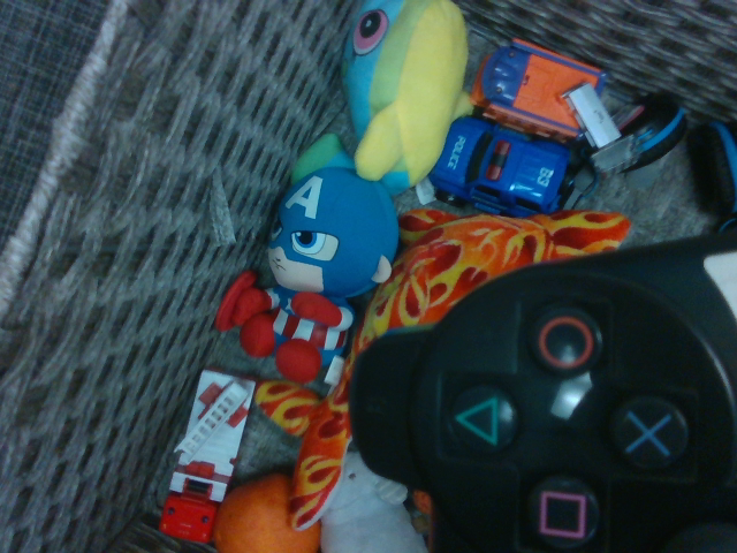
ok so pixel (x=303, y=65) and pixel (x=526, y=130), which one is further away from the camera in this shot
pixel (x=526, y=130)
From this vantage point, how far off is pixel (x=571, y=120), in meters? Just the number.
0.406
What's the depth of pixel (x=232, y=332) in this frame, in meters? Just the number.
0.423
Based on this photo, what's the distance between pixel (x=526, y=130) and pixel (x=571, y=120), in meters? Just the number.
0.026
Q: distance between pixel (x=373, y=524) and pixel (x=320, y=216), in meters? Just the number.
0.165
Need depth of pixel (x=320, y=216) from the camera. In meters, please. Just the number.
0.384
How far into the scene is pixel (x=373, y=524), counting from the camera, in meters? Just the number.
0.359
